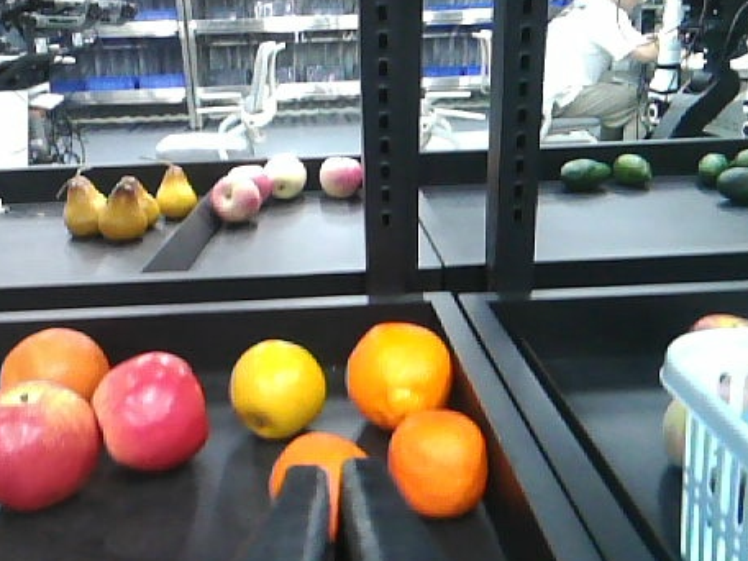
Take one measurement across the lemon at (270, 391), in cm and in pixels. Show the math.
True size ≈ 7.9 cm
Opposite edges: (239, 413), (316, 361)
Size in the image = √((316 − 239)² + (413 − 361)²) = 93 px
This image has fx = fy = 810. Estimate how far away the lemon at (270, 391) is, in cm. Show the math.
Depth = focal length × true size / size in the image = 810 × 7.9 / 93 = 68.8 cm
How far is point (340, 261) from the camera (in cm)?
118.0
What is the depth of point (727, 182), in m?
1.40
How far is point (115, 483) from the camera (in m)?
0.65
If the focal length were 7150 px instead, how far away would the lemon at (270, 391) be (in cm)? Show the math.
Depth = focal length × true size / size in the image = 7150 × 7.9 / 93 = 607.4 cm
